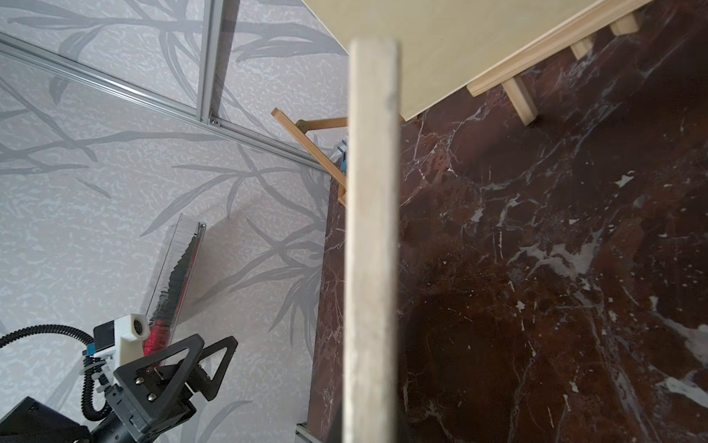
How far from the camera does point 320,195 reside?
995 millimetres

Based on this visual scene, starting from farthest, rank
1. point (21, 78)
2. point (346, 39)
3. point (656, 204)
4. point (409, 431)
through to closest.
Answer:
point (21, 78) > point (346, 39) > point (656, 204) > point (409, 431)

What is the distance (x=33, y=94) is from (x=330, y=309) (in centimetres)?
81.9

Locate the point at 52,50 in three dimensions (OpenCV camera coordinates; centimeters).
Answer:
(-68.6, -36.1, 72.5)

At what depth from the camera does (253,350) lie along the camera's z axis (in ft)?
2.504

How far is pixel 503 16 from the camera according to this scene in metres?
0.269

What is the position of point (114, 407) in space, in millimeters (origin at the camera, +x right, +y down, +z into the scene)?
(-248, 181, 306)

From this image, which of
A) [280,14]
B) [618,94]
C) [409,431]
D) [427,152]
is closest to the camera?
[409,431]

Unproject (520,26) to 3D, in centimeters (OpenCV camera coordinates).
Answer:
(15.1, -16.3, 26.6)

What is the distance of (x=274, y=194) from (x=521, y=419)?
810 mm

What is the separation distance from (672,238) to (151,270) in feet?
2.917

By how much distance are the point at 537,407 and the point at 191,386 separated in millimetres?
420

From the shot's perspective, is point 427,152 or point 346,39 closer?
point 346,39

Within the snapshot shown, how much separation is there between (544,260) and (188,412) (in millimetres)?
457

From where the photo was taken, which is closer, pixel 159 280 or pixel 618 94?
pixel 618 94

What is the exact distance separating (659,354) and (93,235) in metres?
0.948

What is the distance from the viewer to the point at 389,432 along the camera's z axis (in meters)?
0.057

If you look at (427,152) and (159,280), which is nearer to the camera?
(427,152)

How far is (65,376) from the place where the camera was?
594 mm

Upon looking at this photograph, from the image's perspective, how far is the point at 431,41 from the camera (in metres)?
0.329

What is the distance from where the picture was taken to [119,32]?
673 millimetres

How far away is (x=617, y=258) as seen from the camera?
0.238m

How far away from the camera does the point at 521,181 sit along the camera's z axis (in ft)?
1.117
